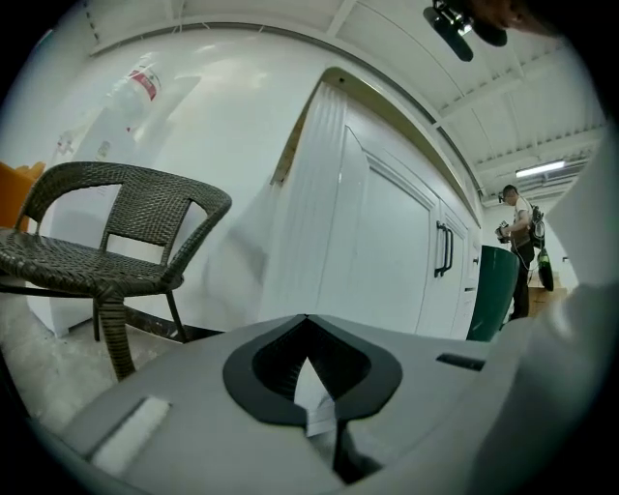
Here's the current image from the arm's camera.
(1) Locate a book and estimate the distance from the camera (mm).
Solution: The camera can't see the book from here.
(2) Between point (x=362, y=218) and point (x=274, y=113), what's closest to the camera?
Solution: Going with point (x=362, y=218).
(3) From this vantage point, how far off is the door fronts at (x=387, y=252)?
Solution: Depth: 196 mm.
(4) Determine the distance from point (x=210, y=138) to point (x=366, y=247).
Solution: I'd say 852 mm.
